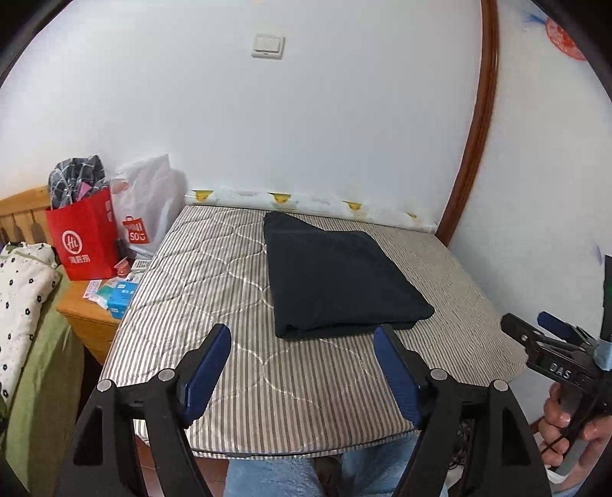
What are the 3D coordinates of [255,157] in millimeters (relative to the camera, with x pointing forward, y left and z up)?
(645, 143, 321)

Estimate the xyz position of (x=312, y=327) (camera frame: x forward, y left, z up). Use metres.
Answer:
(0.291, -0.012, -0.079)

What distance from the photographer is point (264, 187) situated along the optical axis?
70.4cm

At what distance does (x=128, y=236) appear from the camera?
0.58 meters

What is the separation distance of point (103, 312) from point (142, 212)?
0.30 meters

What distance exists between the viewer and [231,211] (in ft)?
2.12

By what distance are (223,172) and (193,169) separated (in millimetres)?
99

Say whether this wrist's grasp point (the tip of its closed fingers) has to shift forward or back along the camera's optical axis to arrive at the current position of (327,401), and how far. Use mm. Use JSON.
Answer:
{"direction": "forward", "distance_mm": 139}

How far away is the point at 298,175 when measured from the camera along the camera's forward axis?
69.7cm

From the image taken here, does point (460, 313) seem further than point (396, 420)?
Yes

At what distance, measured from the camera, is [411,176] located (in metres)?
0.73

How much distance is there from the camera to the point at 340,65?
0.50 meters

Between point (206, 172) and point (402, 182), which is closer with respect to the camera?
point (206, 172)

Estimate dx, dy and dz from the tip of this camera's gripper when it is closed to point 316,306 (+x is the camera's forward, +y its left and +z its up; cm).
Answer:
(18.6, -1.9, -2.2)

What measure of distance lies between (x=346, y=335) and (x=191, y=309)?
0.846ft

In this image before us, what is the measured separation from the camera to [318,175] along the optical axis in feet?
2.31

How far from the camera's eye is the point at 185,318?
1.098ft

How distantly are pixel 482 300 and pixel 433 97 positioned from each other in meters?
0.67

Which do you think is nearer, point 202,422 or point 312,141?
point 202,422

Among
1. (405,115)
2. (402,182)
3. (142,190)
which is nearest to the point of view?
(142,190)

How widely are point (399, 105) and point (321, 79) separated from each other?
0.26m

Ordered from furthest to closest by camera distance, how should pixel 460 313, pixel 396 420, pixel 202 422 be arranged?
pixel 460 313 → pixel 396 420 → pixel 202 422

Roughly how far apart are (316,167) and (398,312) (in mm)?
526

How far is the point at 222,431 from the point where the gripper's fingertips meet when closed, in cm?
20.4

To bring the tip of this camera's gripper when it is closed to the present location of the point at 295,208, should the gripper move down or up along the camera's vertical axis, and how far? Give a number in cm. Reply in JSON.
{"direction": "up", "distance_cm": 20.5}

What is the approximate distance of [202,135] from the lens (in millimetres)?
575

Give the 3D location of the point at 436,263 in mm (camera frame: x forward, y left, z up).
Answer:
(613, -392, 2)
